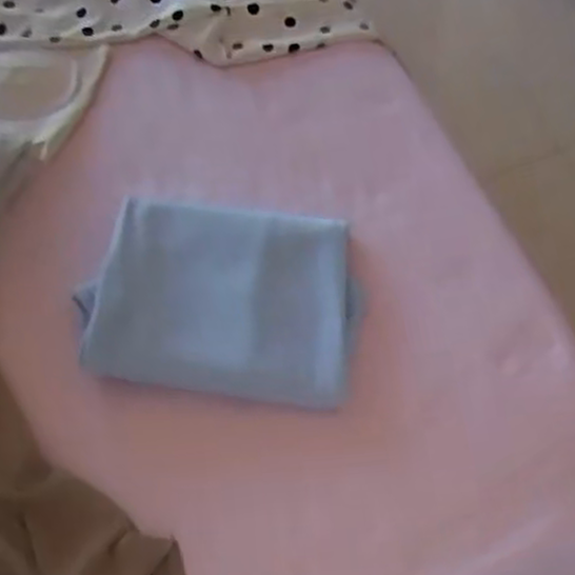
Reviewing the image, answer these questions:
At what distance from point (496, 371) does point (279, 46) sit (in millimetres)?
391

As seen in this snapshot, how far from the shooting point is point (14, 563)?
549mm

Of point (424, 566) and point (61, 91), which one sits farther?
point (61, 91)

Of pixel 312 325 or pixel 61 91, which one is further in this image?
pixel 61 91

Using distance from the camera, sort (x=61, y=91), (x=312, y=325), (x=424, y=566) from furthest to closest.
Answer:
1. (x=61, y=91)
2. (x=312, y=325)
3. (x=424, y=566)

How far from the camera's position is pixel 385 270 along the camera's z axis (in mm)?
668

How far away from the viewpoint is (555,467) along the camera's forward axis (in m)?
0.589

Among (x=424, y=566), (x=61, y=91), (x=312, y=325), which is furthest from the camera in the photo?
(x=61, y=91)

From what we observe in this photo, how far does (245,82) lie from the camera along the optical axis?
0.791m

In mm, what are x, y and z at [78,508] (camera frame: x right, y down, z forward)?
(-145, 154, 571)

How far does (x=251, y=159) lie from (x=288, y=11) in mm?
184

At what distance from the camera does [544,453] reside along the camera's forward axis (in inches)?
23.27

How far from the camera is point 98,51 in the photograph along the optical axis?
798 millimetres

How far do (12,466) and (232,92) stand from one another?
0.390 m

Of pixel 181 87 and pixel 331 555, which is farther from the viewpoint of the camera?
pixel 181 87

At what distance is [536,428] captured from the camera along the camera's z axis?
0.597 meters

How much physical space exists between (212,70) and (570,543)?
52.9 centimetres

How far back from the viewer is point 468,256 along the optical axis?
67.5 cm

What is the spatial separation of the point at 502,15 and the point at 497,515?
4.154 feet

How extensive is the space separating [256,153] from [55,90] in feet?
0.618

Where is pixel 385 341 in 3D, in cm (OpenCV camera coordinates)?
(7.8, 4.3, 63.7)

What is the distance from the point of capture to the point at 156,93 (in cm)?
77.5

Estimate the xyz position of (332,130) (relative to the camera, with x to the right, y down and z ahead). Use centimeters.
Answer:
(4.2, -14.2, 76.4)
